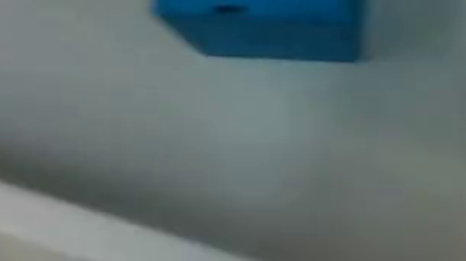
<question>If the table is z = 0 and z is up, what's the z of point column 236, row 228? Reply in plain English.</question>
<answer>It's 0.0 cm up.</answer>
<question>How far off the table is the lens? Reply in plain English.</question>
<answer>The camera is at 28.0 cm.</answer>
